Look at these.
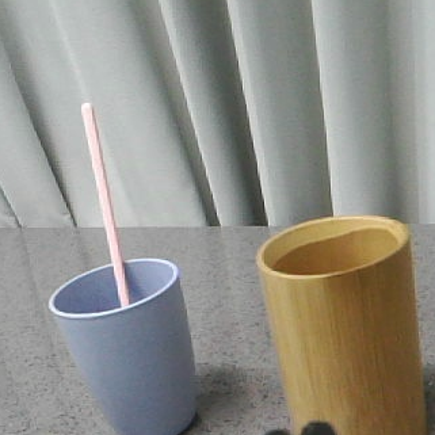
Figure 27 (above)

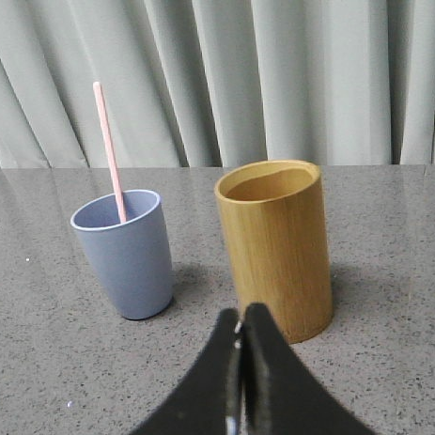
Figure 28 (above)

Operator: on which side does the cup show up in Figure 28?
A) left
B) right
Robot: A
